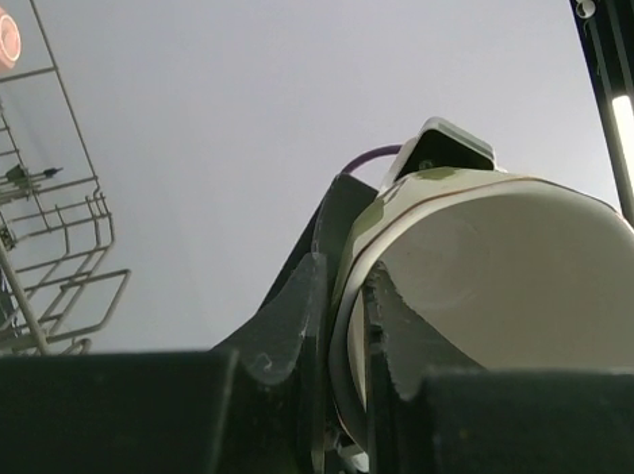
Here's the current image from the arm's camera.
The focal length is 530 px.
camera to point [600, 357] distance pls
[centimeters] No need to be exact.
That's 16 centimeters.
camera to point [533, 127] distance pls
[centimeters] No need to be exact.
That's 84 centimeters.
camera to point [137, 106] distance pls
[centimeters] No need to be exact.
That's 79 centimeters.
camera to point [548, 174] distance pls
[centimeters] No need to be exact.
That's 85 centimeters.
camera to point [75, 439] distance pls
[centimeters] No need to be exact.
That's 3 centimeters.
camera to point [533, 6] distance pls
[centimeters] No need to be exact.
That's 83 centimeters.
